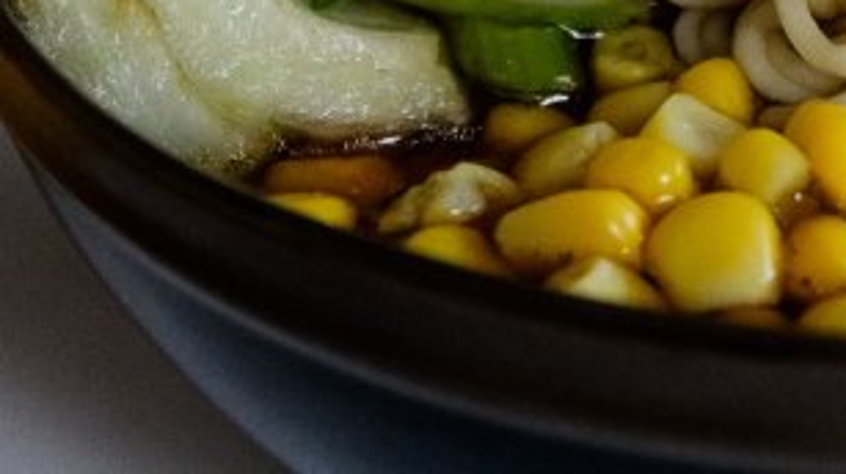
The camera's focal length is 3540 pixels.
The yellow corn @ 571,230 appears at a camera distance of 12.3 in.
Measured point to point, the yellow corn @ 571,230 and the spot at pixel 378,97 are 1.3 in apart.
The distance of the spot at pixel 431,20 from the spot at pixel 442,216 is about 1.5 in.
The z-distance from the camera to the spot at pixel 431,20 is 14.0 in.
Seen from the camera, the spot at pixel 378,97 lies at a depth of 13.4 in.
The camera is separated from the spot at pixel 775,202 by 12.5 in.
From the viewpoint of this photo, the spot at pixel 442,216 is 12.6 in away.
